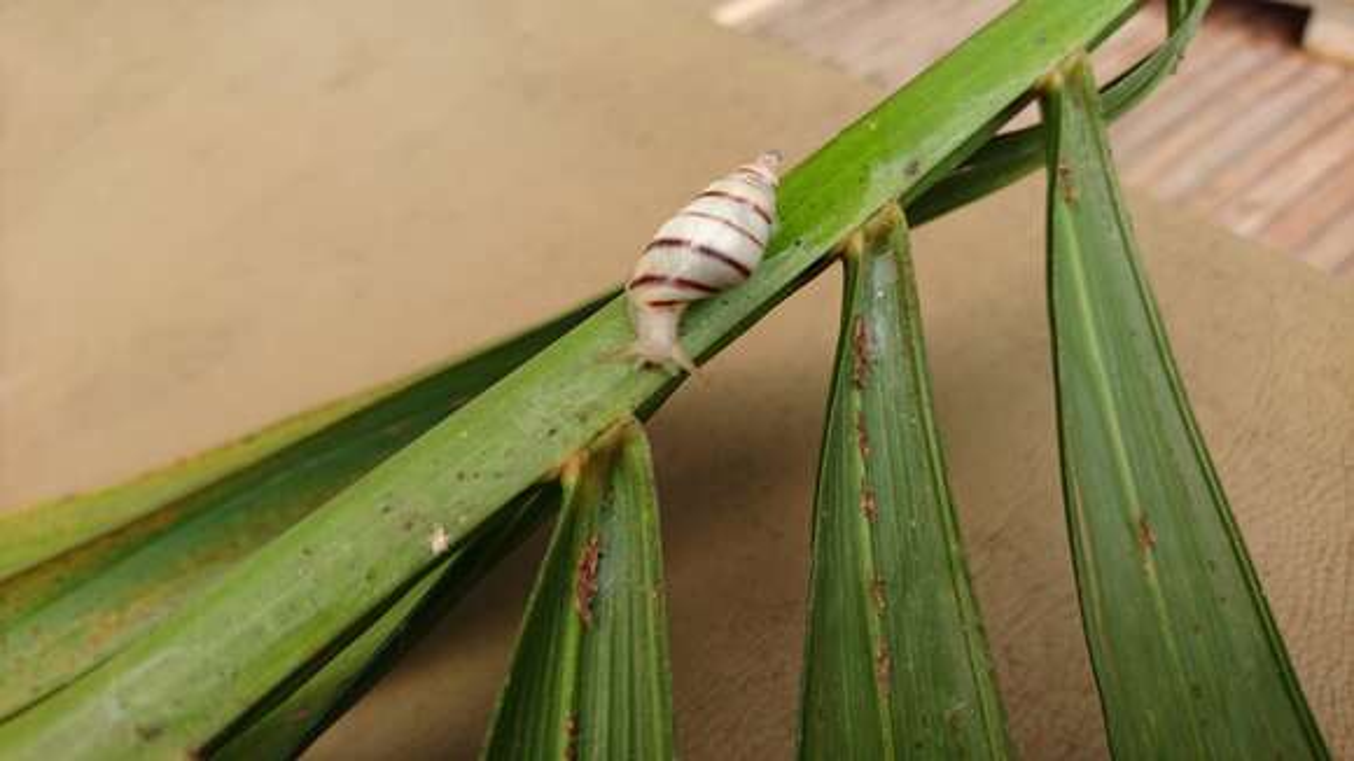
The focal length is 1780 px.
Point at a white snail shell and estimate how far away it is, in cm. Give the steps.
Position in the image: (701, 255)
Opposite edges: (631, 353), (776, 152)
Size in pixels = sqrt((776 - 631)**2 + (353 - 152)**2) = 248 px
Actual size ~ 2.3 cm
Depth = focal length * actual size / size in pixels = 1780 * 2.3 / 248 = 16.5 cm
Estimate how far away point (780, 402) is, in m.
0.229
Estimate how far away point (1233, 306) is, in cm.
23.0
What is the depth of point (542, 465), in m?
0.152
